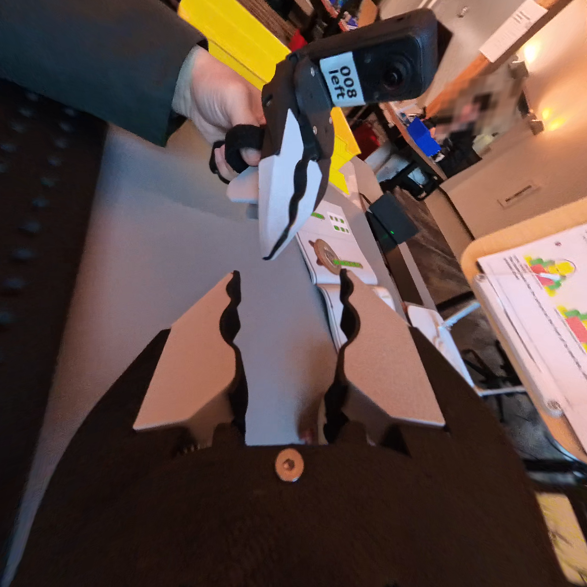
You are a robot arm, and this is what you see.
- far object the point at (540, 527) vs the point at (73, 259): the point at (73, 259)
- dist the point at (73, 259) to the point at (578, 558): 50.9 cm
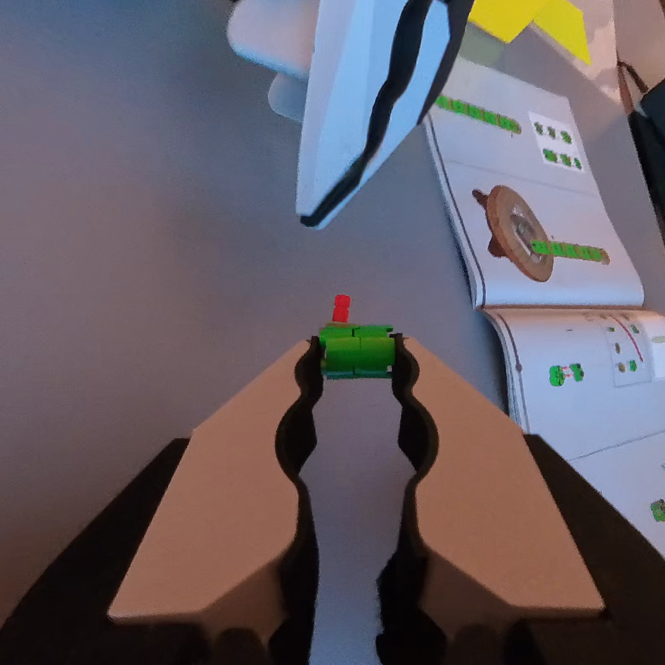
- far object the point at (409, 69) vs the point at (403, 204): the point at (403, 204)
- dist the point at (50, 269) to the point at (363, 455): 13.6 cm
